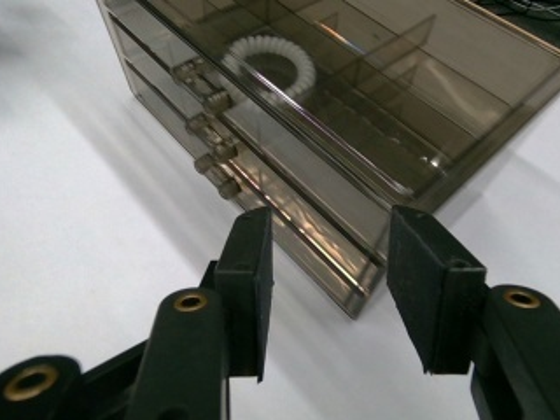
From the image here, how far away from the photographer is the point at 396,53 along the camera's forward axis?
0.765 ft

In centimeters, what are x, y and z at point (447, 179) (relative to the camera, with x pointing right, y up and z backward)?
(6.4, 1.2, -14.2)

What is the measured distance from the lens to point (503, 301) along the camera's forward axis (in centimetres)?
6.5

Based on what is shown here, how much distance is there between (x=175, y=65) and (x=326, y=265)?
0.132 meters

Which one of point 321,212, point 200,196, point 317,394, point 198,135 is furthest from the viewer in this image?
point 200,196

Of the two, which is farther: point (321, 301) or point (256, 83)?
point (321, 301)

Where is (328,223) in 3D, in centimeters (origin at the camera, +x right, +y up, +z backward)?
(2.1, -0.6, -16.8)

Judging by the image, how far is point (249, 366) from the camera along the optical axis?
0.076m

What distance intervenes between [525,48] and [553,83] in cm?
2.6

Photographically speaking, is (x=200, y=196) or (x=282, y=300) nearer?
(x=282, y=300)

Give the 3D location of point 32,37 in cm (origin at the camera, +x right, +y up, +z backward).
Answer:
(-21.2, 14.8, -33.5)

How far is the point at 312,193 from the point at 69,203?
0.170 meters

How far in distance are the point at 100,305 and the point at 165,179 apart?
0.089 m

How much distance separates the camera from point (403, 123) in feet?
0.854

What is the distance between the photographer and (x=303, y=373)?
197mm

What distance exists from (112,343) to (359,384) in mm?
131

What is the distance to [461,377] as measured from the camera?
0.640 feet

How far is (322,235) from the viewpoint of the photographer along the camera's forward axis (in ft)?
0.586

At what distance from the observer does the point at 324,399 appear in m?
0.190

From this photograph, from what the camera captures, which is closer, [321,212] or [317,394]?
[321,212]

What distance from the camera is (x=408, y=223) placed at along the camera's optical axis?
8.7cm

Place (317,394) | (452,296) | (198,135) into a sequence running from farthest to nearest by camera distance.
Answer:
1. (198,135)
2. (317,394)
3. (452,296)

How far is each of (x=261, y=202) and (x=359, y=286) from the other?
0.237 feet
